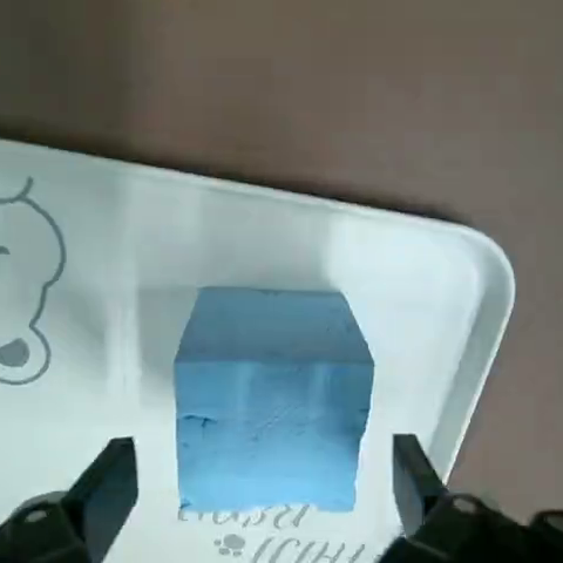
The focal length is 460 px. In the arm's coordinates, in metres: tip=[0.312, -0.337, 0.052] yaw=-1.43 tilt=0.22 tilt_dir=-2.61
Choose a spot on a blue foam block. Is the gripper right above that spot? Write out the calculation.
Blue foam block: at (272, 393)
Where the gripper would land: (268, 430)
Gap right in the image ≈ 0.002 m
Gap up in the image ≈ 0.015 m
Image right, in the arm's axes = (cos(yaw), sin(yaw)) = (cos(-1.43), sin(-1.43)) = (0.140, -0.990)
Image up, in the arm's axes = (-sin(yaw), cos(yaw)) = (0.990, 0.140)
Move = gap right × image right + gap up × image up = 0.002 × (0.140, -0.990) + 0.015 × (0.990, 0.140) = (0.015, 0.000) m
Target = tip + move = (0.312, -0.337) + (0.015, 0.000) = (0.327, -0.337) m
Length of the move = √(0.015² + 0.000²) = 0.015 m
Lined up (within 0.02 m)? 0.015 < 0.02, so yes
